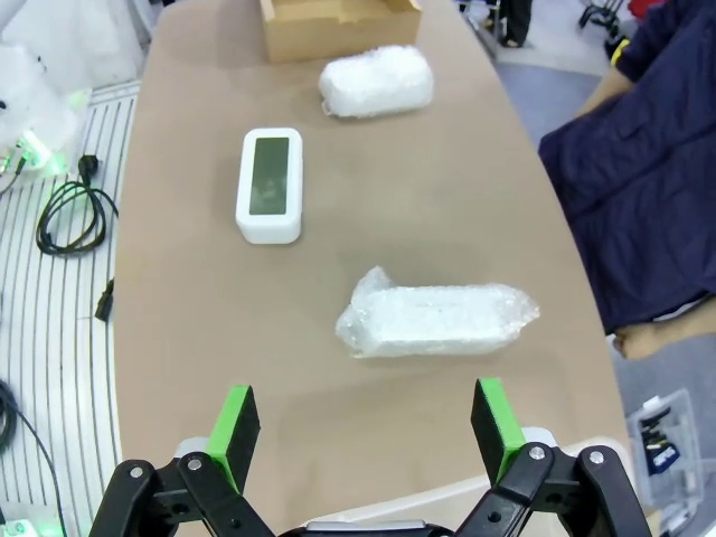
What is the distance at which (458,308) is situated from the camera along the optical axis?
37.5 centimetres

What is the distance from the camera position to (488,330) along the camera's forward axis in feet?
1.215

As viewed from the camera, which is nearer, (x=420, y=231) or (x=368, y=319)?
(x=368, y=319)

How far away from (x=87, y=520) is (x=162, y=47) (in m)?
0.781

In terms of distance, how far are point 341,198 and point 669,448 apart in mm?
1739

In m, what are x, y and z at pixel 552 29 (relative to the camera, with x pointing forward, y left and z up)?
(2.293, -1.372, 1.765)

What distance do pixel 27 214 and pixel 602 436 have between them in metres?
0.991

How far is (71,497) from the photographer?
16.98 inches

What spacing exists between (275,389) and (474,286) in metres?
0.226

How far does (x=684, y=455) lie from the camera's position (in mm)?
1248

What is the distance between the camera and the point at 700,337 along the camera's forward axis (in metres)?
1.551

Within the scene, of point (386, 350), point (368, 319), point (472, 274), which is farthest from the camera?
point (472, 274)

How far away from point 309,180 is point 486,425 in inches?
17.01

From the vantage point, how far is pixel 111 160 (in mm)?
636

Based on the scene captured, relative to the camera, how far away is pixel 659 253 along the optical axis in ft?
1.530

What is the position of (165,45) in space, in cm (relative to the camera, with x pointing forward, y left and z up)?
(58.7, 34.6, 41.5)

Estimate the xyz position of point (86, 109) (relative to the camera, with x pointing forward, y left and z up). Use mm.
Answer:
(677, 578, 359)

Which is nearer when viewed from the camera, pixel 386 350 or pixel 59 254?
pixel 386 350

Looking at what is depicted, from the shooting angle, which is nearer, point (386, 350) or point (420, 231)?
point (386, 350)

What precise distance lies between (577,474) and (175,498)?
0.343ft

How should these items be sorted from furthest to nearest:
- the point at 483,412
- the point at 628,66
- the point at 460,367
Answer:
the point at 628,66 → the point at 460,367 → the point at 483,412

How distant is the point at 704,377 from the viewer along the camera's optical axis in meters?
1.441

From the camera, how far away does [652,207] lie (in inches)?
18.00
